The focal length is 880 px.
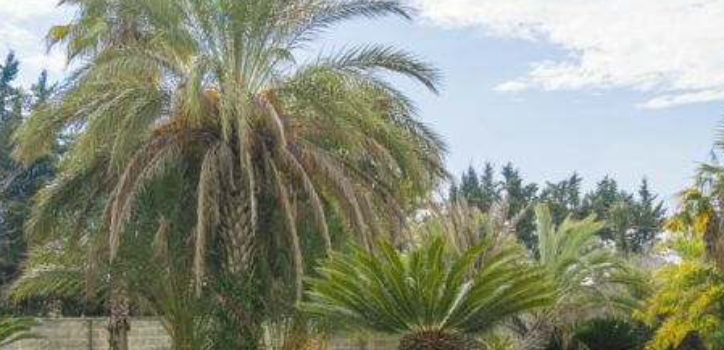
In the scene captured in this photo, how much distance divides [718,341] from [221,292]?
16.0 meters

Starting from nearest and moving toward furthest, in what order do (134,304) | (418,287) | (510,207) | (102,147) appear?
1. (418,287)
2. (102,147)
3. (134,304)
4. (510,207)

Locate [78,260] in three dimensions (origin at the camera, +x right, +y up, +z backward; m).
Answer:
(-5.36, -1.61, -16.44)

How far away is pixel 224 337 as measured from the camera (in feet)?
48.4

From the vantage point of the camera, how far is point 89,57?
2100 centimetres

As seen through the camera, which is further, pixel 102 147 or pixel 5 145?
pixel 5 145

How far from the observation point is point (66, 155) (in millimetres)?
15436

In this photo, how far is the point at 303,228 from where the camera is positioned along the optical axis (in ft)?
49.8

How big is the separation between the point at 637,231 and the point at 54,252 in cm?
4356

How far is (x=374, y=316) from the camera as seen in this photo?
7.88m

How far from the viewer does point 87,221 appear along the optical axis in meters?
15.5

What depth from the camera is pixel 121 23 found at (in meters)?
19.9

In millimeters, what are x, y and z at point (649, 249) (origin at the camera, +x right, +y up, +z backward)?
(13985, -3639, -43757)

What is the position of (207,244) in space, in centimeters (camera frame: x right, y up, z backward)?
(-261, -117, -1478)

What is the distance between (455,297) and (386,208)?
7.48 meters

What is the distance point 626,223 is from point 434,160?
38782 mm

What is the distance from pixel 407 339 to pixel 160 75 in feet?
27.2

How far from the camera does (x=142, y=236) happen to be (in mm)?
15222

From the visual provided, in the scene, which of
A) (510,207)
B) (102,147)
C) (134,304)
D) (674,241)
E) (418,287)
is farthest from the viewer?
(510,207)

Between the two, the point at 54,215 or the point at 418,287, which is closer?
the point at 418,287

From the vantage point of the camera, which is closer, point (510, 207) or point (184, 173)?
point (184, 173)

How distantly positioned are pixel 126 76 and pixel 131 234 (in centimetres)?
277

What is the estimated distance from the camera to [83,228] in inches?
596
